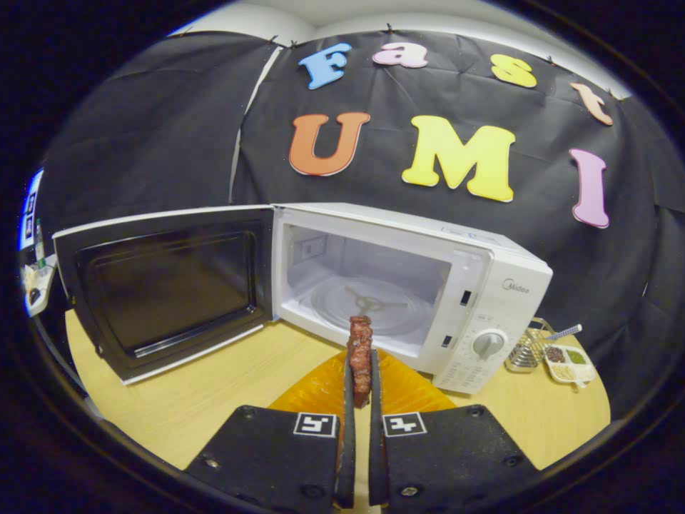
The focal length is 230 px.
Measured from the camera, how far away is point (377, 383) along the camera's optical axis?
96mm

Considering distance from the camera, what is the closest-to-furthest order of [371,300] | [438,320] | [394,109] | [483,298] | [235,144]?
[483,298] → [438,320] → [371,300] → [394,109] → [235,144]

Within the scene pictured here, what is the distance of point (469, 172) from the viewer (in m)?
0.579

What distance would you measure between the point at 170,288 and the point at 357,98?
87.4 cm

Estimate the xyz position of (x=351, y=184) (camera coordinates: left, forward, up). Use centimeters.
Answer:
(-2.8, 72.8, 27.5)

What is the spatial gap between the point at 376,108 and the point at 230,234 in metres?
0.709

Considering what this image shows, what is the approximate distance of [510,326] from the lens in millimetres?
207

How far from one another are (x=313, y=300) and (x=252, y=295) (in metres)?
0.133

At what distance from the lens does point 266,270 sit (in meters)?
0.390

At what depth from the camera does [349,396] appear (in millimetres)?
84

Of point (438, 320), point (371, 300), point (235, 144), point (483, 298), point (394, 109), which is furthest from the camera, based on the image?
point (235, 144)

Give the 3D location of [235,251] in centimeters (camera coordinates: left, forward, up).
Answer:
(17.3, 33.7, 1.0)

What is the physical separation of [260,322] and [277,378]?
0.141 meters

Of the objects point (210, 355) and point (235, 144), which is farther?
point (235, 144)

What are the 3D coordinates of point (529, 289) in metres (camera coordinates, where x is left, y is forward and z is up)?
(-0.210, 0.191, -0.040)

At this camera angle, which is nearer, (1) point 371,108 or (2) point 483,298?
(2) point 483,298

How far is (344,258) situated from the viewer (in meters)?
0.602

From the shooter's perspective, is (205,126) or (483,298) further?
(205,126)

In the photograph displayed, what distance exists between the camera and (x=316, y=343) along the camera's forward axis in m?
0.391

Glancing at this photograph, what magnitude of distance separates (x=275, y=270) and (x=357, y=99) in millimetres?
754

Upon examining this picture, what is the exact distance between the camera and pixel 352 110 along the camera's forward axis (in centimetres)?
66.7

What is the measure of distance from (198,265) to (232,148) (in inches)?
29.47

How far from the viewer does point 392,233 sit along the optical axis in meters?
0.282
